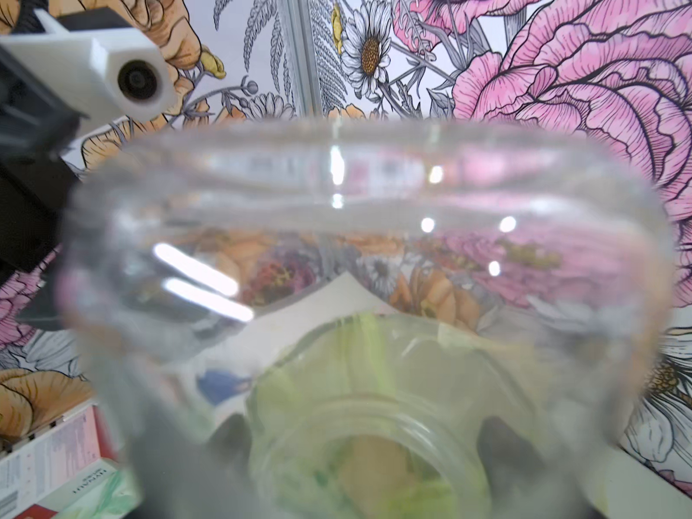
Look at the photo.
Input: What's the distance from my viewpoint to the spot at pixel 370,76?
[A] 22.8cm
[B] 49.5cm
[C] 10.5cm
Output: B
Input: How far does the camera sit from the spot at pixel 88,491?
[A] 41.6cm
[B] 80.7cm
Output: A
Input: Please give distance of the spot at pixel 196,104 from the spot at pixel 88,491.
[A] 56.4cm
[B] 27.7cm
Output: A
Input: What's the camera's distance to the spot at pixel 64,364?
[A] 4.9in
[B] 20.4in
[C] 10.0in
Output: B
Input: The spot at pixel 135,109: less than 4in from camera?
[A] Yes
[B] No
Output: B
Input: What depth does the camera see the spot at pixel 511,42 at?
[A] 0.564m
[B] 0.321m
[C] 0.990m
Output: B
